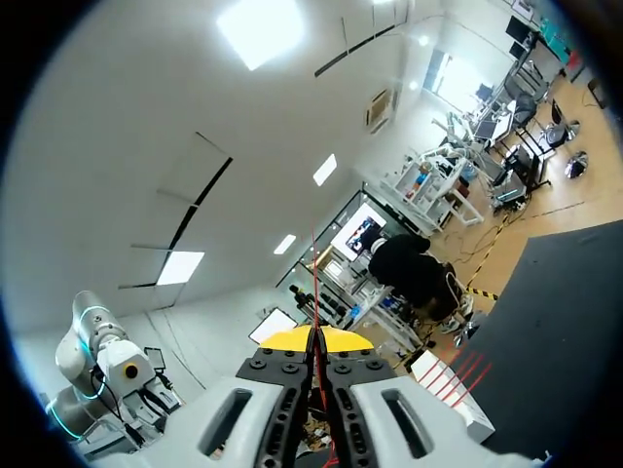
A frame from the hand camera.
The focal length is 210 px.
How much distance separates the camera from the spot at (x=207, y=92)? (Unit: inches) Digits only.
41.4
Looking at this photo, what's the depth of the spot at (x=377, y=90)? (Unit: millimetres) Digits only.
2812
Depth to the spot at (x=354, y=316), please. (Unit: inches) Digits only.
74.4
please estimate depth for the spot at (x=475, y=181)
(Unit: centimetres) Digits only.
347.2
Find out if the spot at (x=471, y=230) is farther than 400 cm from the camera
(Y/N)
N
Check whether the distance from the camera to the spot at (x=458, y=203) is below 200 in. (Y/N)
Y
